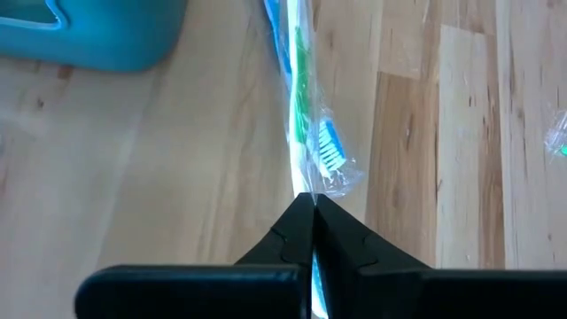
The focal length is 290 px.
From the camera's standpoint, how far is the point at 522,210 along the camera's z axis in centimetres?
17.8

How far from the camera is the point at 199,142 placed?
16.1cm

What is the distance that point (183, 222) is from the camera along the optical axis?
0.493ft

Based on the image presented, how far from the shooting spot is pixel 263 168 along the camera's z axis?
162 mm

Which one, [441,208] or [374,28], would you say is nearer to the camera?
[441,208]

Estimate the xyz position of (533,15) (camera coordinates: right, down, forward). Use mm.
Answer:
(191, -112, 218)

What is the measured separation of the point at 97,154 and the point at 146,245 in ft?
0.183

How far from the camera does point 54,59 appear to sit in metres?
0.144

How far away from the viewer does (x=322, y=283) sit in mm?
89

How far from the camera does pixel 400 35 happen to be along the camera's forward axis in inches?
7.78

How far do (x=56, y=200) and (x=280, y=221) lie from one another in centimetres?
13.1

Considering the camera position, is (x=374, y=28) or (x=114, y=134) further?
(x=374, y=28)

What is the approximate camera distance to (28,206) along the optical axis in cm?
14.2

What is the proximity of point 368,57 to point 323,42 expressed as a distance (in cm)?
3.1

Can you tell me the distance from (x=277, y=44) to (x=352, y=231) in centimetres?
14.1

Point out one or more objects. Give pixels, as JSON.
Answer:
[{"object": "clear wrapper", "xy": [311, 188]}]

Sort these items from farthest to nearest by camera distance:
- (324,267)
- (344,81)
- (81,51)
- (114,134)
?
(344,81) → (114,134) → (81,51) → (324,267)

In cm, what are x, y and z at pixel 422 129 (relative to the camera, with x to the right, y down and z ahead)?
(8.7, -2.0, 18.2)
